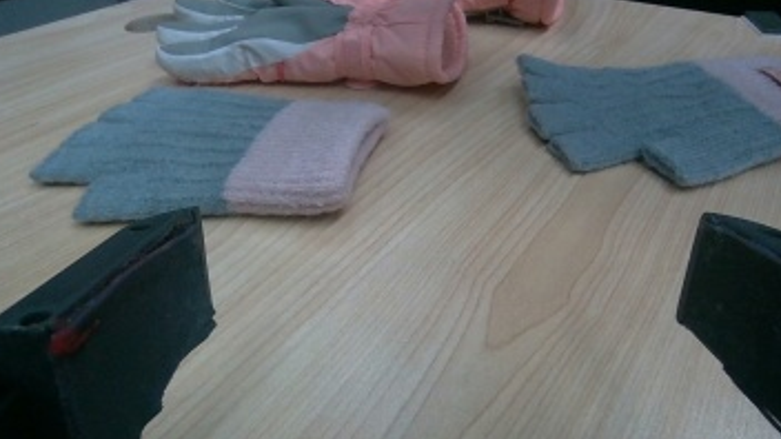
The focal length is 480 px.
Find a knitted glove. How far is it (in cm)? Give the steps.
Location: (225, 151)
Edge pixels: (47, 158), (370, 147)
Span in the image = √((370 - 47)² + (158 - 147)²) = 323 px
True span ≈ 15.7 cm
Distance = focal length × true span / span in the image = 480 × 15.7 / 323 = 23.3 cm
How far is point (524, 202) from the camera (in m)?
0.20
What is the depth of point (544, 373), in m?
0.14
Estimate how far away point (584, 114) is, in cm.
24.3
